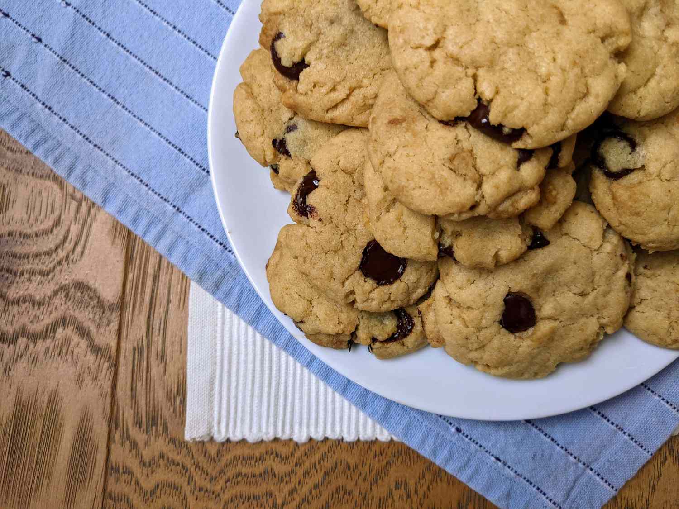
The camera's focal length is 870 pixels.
Prompt: Is the melted chocolate chunk at <490, 128> nearer the camera than the white ribbed napkin at <258, 386> is?
Response: yes

Prompt: Estimate depth: the chocolate chip cookie at <538, 300>. [mm]
Response: 317 millimeters

Prompt: Now determine: the spot at <432, 72> or the spot at <61, 65>, which is farther from the camera?
Response: the spot at <61, 65>

Prompt: Relative to the spot at <593, 17>, how far back does the spot at <171, 70> sit? [mm]
Response: 114 millimeters

